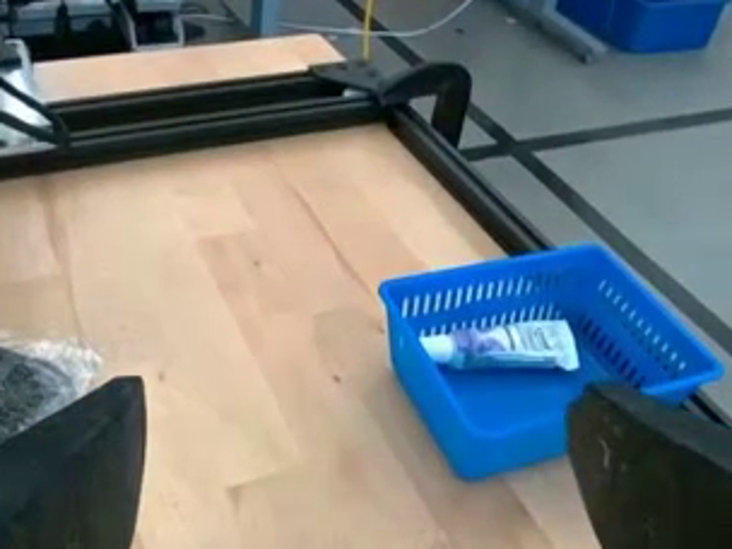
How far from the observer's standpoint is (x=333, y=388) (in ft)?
1.478

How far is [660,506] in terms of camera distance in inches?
3.47

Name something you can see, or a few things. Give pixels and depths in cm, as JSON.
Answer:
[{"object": "blue bin", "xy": [497, 345], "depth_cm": 46.5}]

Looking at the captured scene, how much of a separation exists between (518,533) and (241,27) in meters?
2.593

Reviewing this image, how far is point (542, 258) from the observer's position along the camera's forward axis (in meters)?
0.482

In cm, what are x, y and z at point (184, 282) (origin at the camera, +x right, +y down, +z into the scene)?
(-12.0, 0.6, 50.0)

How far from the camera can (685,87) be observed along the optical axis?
9.477 ft

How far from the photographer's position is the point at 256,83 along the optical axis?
0.683 meters

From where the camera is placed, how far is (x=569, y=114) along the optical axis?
103.60 inches

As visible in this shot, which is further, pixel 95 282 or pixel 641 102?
pixel 641 102

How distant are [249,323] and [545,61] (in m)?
2.685

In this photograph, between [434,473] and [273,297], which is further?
[273,297]

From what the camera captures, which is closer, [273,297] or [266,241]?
[273,297]

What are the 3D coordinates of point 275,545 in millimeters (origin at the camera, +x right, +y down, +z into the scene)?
(-44, 129, 368)

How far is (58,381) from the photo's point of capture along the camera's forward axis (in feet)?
1.374

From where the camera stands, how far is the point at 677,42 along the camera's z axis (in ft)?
10.243

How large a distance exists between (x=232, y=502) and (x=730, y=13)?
148.61 inches

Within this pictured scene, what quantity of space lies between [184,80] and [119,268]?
0.255 m
